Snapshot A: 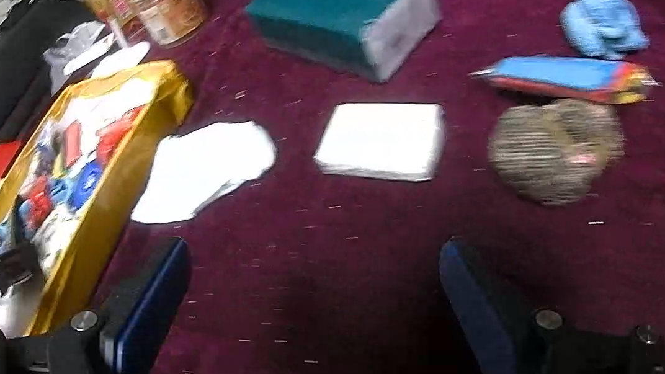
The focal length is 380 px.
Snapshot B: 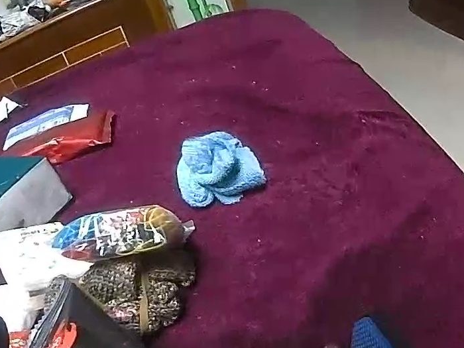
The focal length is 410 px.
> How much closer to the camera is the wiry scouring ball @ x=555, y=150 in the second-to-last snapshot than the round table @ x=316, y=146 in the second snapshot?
5.3 in.
